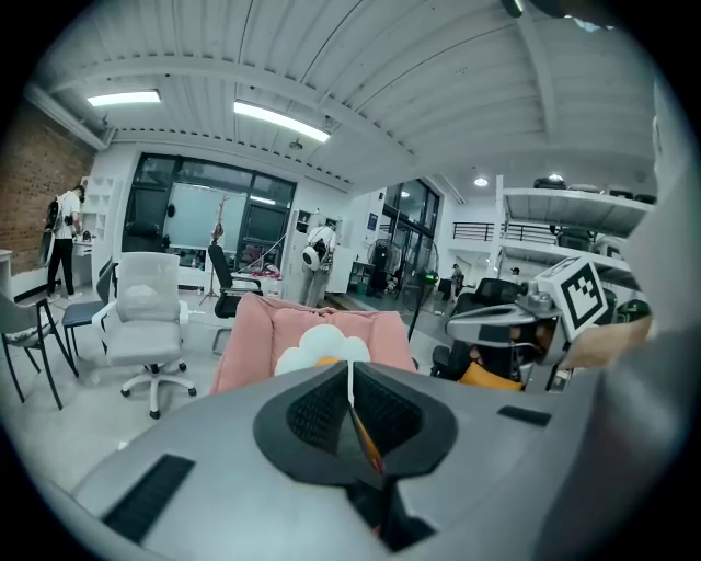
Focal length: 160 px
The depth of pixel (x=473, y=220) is 6.1m.
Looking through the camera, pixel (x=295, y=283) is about 3.2m away.
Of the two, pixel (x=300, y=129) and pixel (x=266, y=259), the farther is pixel (x=266, y=259).
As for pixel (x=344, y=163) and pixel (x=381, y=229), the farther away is pixel (x=381, y=229).
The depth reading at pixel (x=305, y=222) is 3.2m.
